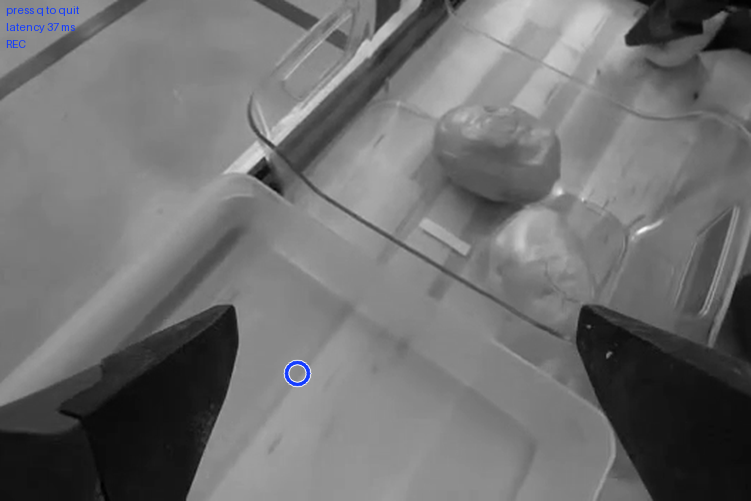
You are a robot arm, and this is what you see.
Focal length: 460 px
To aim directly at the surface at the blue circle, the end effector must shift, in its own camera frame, down.
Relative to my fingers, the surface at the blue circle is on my left.
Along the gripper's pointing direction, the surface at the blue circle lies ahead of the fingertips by 14.5 centimetres.
